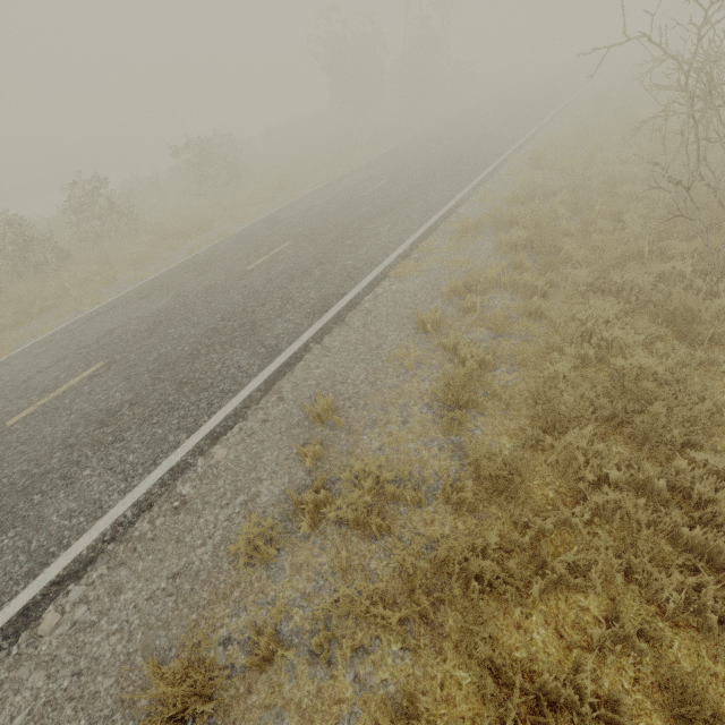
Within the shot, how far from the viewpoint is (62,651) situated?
3.57 metres

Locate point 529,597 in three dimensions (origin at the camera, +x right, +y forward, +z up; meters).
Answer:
(1.53, 3.32, -2.15)

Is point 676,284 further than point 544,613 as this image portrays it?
Yes

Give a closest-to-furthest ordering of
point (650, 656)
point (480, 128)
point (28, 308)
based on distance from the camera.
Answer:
1. point (650, 656)
2. point (28, 308)
3. point (480, 128)

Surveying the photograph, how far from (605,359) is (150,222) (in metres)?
18.5

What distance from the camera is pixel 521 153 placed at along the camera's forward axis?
1426 cm

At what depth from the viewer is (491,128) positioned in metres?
18.0

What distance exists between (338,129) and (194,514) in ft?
108

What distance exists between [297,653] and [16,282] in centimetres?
1738

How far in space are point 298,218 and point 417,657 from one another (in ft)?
40.8

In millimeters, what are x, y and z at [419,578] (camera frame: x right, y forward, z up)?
(499, 3160, -1881)

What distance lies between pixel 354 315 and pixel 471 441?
3.70 m

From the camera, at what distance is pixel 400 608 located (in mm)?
3338

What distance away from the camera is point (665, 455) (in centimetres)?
408

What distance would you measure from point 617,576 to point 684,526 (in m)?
1.14

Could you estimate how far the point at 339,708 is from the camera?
288cm

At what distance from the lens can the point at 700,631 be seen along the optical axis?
2912 millimetres

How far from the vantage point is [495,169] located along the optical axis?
42.7ft

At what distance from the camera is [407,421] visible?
4953 millimetres

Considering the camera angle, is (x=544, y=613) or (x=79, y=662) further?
(x=79, y=662)

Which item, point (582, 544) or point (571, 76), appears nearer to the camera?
point (582, 544)

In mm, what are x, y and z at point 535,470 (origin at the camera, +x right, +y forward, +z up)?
(2018, 4234, -1264)

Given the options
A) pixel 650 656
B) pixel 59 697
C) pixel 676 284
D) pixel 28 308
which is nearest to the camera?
pixel 650 656
